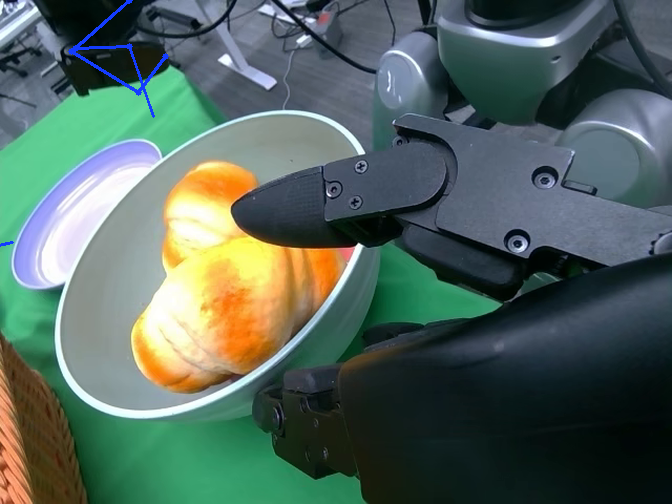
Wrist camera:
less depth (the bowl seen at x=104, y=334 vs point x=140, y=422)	The bowl seen at x=104, y=334
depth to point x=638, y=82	30 cm
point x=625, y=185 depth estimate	29 cm
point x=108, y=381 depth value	22 cm
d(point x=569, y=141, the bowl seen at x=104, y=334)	36 cm
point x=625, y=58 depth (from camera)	30 cm
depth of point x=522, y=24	31 cm
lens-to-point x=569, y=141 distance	32 cm
